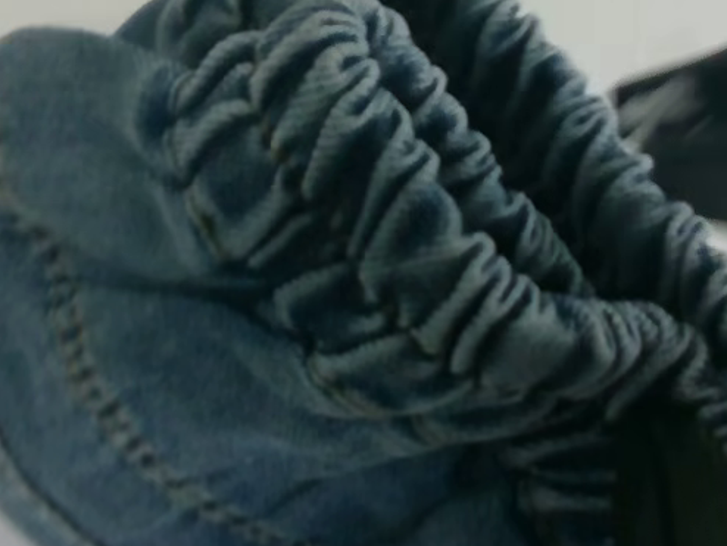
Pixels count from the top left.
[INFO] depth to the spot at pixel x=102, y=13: 38 cm
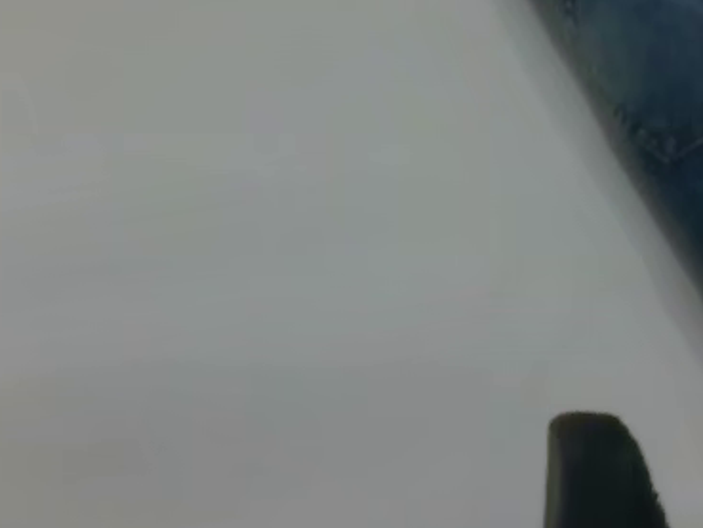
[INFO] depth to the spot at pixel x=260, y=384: 47 cm
